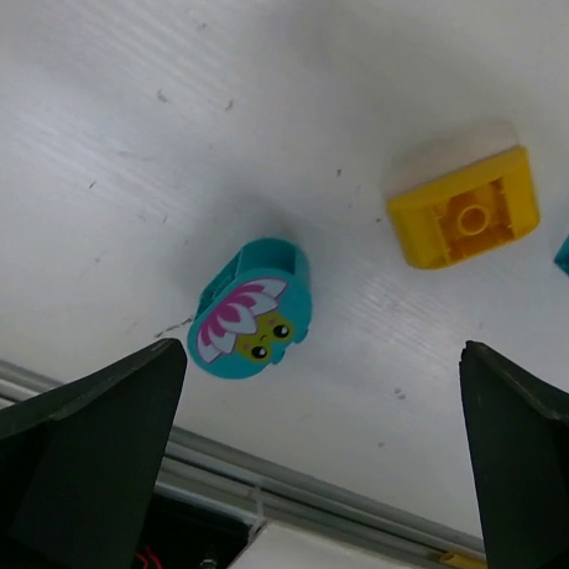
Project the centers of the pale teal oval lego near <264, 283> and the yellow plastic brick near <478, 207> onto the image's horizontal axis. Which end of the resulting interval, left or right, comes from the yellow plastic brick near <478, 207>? right
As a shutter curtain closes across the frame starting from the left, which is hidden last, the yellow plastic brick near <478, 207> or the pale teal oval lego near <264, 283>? the yellow plastic brick
